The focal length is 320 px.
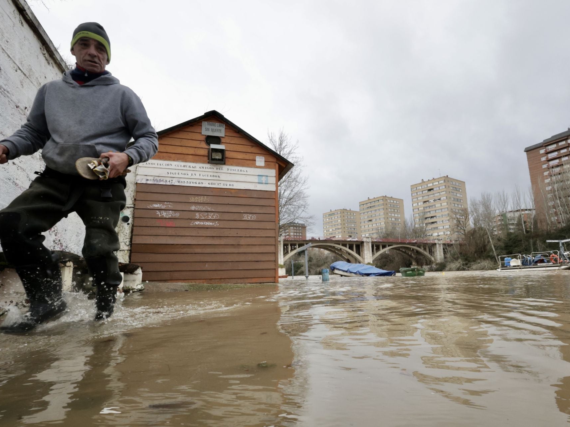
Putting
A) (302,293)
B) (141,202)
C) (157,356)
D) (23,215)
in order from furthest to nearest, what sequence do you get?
(141,202) > (302,293) > (23,215) > (157,356)

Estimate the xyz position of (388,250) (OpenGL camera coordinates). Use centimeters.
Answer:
(1368, -489, -4220)

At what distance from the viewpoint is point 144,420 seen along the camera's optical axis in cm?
66

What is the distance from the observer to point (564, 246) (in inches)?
1123

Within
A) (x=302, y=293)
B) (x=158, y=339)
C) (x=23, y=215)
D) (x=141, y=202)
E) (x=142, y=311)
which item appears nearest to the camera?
(x=158, y=339)

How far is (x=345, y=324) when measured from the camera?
1.70 meters

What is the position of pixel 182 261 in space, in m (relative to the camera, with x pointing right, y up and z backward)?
(-2.30, -1.07, -7.26)

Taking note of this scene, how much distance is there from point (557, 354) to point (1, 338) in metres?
2.37

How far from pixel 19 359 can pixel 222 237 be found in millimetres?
6432

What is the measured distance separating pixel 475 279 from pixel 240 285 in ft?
20.2

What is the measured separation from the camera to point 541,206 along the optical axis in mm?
41420

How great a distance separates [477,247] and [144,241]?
1513 inches

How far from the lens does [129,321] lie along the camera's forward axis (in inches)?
84.3

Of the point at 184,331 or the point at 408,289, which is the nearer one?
the point at 184,331

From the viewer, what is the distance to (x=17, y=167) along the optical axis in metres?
3.10

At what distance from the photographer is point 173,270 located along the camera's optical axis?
7.19 meters

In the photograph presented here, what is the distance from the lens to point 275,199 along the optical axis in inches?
325

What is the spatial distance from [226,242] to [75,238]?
3.52 metres

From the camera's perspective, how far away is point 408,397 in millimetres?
741

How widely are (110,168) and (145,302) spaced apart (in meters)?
2.16

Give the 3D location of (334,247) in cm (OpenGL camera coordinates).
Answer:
(621, -422, -3983)

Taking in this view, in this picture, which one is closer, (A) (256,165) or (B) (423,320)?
(B) (423,320)

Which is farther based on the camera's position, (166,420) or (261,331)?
(261,331)
